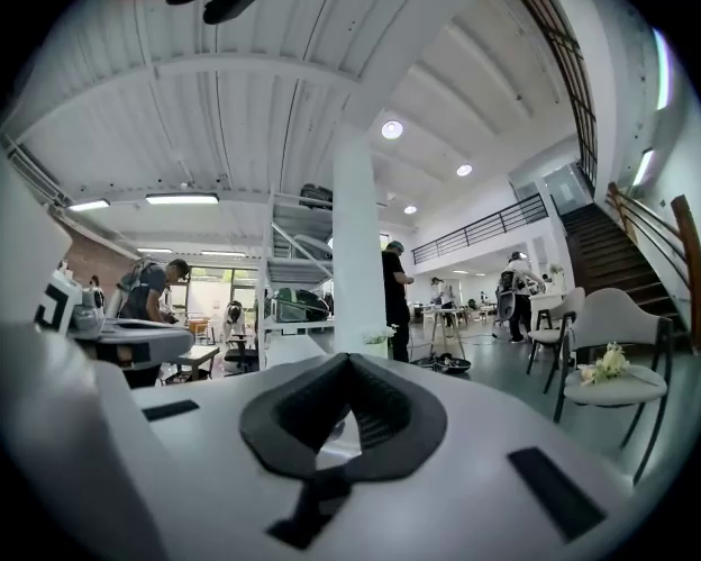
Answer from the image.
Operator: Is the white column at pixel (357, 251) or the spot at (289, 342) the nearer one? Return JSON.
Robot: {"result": "white column at pixel (357, 251)"}
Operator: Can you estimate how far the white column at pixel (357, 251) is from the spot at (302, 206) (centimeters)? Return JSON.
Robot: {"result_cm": 59.1}
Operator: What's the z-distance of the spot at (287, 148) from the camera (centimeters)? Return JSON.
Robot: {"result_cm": 160.0}
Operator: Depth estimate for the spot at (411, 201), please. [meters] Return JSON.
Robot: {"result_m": 6.499}
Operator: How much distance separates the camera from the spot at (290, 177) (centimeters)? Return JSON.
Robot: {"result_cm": 207.7}
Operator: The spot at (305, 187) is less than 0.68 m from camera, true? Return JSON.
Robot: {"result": false}
